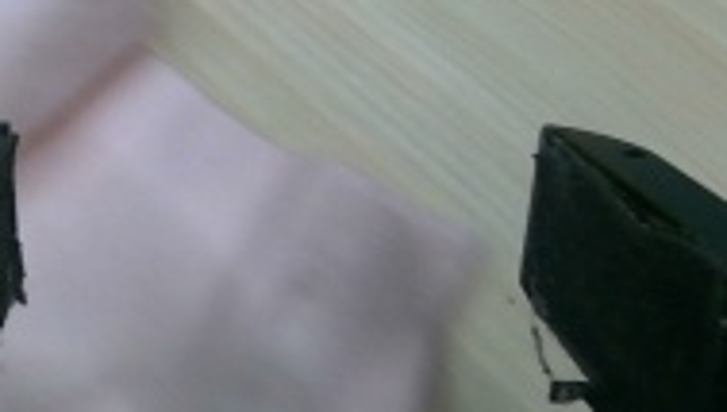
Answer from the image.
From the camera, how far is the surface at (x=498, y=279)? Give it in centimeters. Around 14 centimeters.
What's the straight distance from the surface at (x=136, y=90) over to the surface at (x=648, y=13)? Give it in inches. Around 4 inches.
